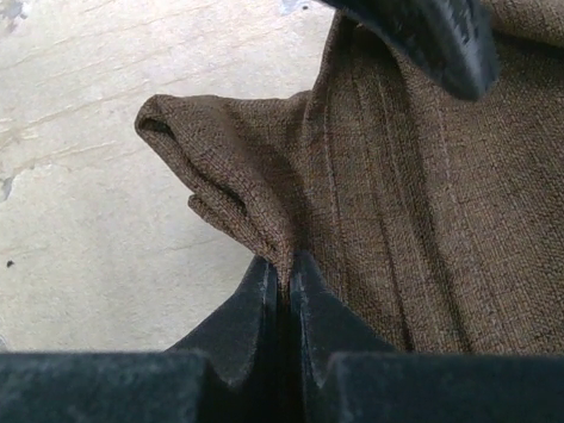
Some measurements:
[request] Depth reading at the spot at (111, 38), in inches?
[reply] The depth is 9.3 inches.
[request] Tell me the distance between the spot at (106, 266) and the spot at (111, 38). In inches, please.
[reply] About 4.5 inches, straight-line.
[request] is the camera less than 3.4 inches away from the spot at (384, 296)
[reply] No.
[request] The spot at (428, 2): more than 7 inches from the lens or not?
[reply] No.
